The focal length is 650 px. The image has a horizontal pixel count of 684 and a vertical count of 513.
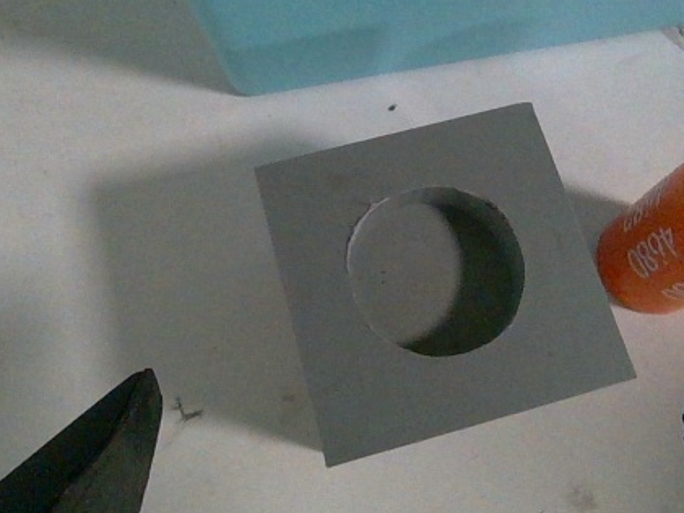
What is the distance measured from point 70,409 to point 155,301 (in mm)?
53

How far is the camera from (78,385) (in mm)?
258

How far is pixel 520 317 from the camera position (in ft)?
0.596

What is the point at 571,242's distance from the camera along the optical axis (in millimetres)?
188

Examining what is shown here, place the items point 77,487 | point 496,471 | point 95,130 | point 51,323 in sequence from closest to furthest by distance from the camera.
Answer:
point 77,487, point 496,471, point 51,323, point 95,130

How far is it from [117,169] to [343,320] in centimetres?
15.1

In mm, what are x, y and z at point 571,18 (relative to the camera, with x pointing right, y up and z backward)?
(96, 100, -268)

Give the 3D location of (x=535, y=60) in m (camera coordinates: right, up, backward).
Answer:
(0.088, 0.089, -0.292)

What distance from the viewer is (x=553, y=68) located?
29.1 cm

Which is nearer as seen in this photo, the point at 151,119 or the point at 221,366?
the point at 221,366

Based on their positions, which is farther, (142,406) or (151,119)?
(151,119)

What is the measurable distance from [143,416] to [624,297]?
21.4cm

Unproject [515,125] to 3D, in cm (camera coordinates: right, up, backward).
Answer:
(5.4, 4.0, -19.9)

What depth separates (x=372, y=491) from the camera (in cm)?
24.4

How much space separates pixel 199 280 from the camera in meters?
0.269

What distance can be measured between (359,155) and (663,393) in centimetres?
15.8

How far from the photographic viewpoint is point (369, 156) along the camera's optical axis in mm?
195

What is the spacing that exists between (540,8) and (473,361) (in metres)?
0.155

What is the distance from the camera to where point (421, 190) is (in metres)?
0.193

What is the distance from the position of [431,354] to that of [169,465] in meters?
0.121

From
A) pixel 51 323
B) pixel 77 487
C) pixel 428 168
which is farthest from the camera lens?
pixel 51 323

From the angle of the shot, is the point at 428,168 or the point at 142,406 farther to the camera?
the point at 428,168

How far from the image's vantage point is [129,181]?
28.1 cm
